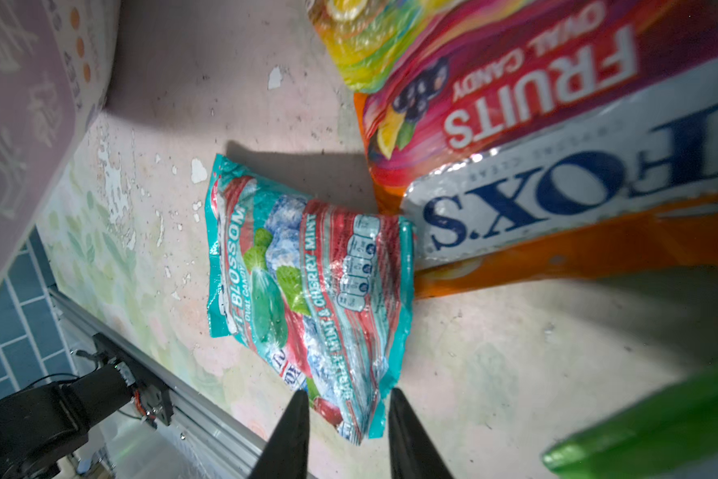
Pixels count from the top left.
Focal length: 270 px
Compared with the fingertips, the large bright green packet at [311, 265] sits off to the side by 13 mm to the left.
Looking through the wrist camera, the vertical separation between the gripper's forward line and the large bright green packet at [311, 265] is 27 mm up.
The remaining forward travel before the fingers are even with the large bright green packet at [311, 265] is 43 mm.
